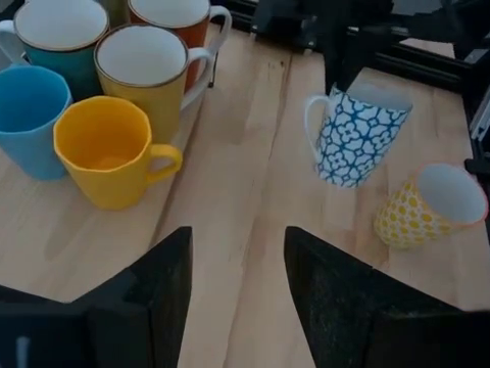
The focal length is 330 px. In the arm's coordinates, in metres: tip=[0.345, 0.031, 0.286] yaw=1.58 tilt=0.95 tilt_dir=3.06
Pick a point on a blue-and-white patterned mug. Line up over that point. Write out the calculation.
Blue-and-white patterned mug: pixel (354, 135)
Spot straight below the gripper: (188, 358)
Offset right in the picture: about 0.171 m
Offset up in the picture: about 0.213 m
Picture right, in the arm's axes = (cos(yaw), sin(yaw)) = (cos(1.58), sin(1.58)) = (-0.009, 1.000)
Picture up, in the arm's axes = (-sin(yaw), cos(yaw)) = (-1.000, -0.009)
Move = offset right * picture right + offset up * picture up = 0.171 * (-0.009, 1.000) + 0.213 * (-1.000, -0.009) = (-0.215, 0.169) m
New position = tip + move = (0.345, 0.031) + (-0.215, 0.169) = (0.130, 0.200) m
Length of the move = sqrt((-0.215)^2 + 0.169^2) = 0.273 m
Lined up already (within 0.02 m)? 0.273 >= 0.02, so no
